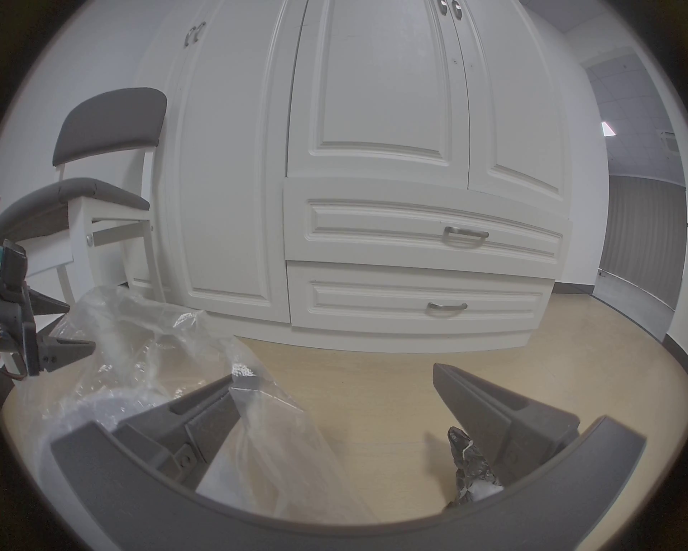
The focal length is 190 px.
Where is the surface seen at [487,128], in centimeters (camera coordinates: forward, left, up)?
(28.9, -33.1, 34.0)

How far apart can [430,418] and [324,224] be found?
0.464 m

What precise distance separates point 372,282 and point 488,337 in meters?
0.414

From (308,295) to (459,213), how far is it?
15.41 inches

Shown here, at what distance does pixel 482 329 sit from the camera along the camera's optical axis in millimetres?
445

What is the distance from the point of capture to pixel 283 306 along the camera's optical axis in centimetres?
46.6

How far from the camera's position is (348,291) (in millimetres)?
439

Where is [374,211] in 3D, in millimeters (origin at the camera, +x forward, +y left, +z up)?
(364, -61, 130)

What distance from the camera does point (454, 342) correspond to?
475 millimetres

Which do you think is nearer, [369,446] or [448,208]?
[369,446]

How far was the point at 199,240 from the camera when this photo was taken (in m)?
0.424

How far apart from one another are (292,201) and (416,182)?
0.260 metres

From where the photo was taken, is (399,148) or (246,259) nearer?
(399,148)

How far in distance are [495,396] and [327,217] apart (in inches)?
14.79

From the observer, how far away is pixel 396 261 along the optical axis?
391 mm

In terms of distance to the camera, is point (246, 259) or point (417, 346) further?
point (417, 346)

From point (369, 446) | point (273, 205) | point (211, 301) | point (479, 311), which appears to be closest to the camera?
point (369, 446)

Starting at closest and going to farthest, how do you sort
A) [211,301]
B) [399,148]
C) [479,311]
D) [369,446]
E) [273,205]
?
[369,446], [399,148], [273,205], [479,311], [211,301]

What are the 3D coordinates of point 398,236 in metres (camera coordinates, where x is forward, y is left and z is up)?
(0.376, -0.114, 0.082)

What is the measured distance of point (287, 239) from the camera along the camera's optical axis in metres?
0.396

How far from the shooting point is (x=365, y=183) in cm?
34.6

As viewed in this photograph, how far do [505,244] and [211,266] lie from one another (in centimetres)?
75.6

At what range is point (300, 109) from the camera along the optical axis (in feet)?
1.019
